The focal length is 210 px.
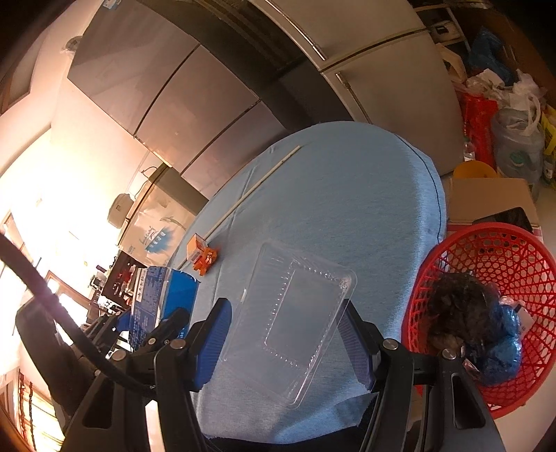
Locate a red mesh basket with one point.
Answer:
[521,250]

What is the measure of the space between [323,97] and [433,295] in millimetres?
1324

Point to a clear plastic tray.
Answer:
(288, 316)

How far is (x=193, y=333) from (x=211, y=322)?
11mm

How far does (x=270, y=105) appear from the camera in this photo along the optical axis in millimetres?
696

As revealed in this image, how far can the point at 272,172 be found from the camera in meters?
0.557

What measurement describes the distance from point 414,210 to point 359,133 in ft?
0.874

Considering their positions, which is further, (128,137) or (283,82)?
(128,137)

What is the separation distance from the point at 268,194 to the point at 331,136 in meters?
0.216

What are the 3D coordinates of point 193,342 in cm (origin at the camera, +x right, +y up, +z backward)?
(-3.7, -4.2, -7.8)

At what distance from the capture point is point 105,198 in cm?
186.1

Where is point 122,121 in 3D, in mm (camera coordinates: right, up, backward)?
(-738, 568, -663)

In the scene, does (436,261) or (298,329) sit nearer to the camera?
(298,329)

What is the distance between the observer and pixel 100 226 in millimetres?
2223

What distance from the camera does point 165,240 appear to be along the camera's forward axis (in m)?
1.428

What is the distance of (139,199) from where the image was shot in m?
1.126

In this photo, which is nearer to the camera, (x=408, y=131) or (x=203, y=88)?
(x=203, y=88)

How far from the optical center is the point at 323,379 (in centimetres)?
18.1

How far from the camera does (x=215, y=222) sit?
0.631 meters
